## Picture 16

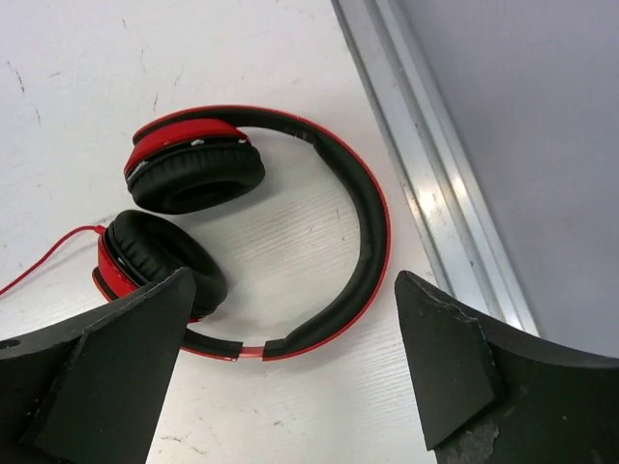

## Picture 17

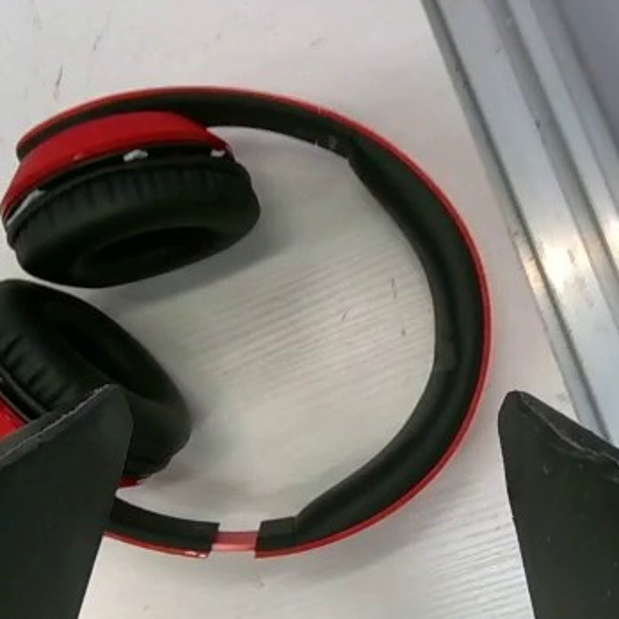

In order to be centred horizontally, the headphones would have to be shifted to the right.
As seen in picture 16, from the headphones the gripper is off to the right.
